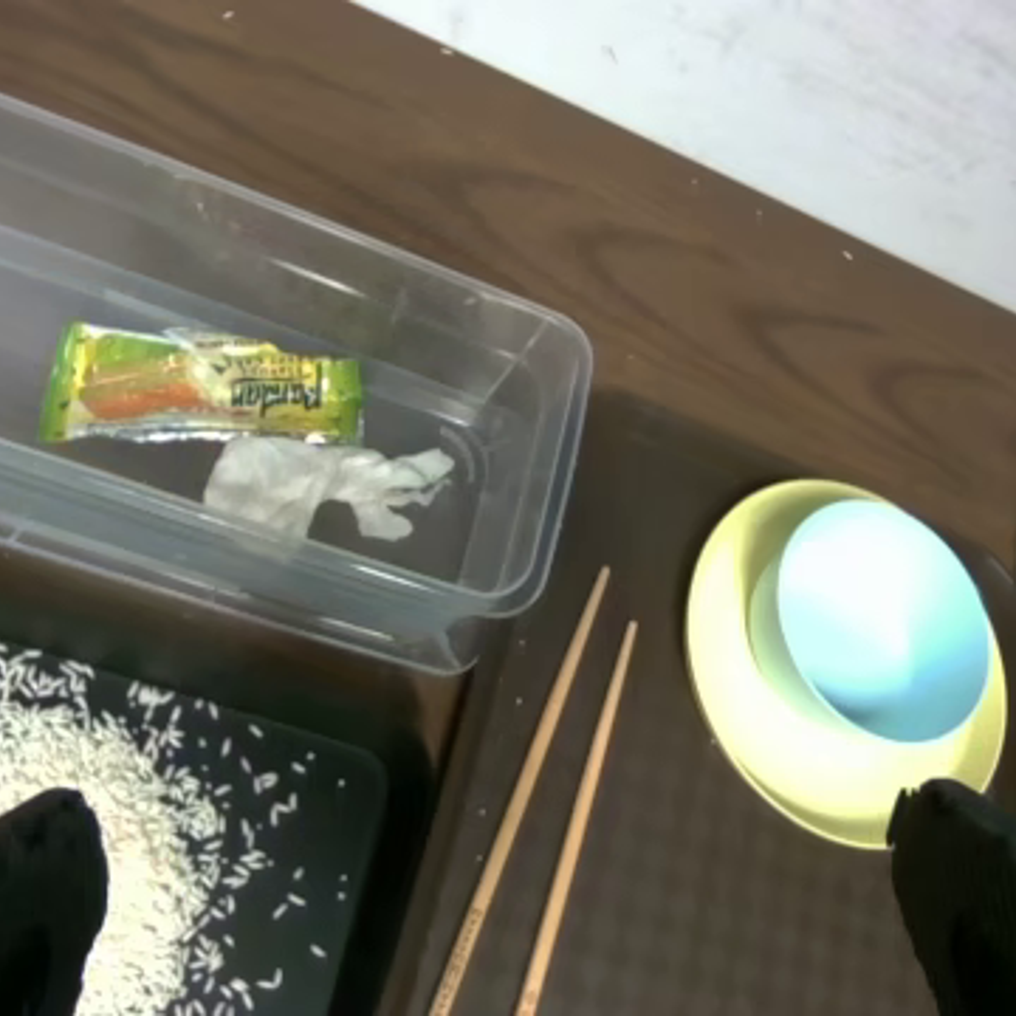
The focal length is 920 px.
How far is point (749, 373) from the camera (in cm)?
53.1
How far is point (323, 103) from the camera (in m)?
0.514
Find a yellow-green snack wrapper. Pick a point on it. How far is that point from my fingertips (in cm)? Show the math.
Where the fingertips would meet: at (482, 834), depth ≈ 9.5 cm
Yellow-green snack wrapper: at (193, 382), depth ≈ 40.9 cm
Ahead = object depth - fingertip depth = 40.9 - 9.5 = 31.4 cm
Right of the fingertips ≈ -13.2 cm
Down from the fingertips ≈ -9.1 cm
Distance = √(ahead² + right² + down²) = √(31.4² + (-13.2)² + (-9.1)²) = 35.3 cm
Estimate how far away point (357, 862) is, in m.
0.373
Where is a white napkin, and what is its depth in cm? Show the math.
Location: (275, 478)
Edges: (211, 480), (433, 497)
Apparent span = √((433 - 211)² + (497 - 480)²) = 223 px
Actual span ≈ 9.9 cm
Distance = focal length · actual span / apparent span = 920 · 9.9 / 223 = 40.8 cm
